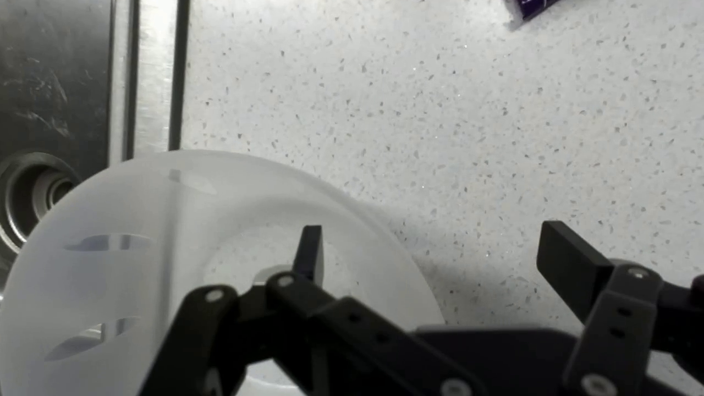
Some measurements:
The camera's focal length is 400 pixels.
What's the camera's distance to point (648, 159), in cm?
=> 21.3 centimeters
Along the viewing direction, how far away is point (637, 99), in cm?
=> 20.9 centimeters
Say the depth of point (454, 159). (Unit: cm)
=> 22.6 centimeters
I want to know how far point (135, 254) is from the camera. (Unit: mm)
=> 230 millimeters
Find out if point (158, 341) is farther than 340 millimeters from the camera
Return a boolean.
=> false
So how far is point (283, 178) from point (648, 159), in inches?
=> 7.5 inches
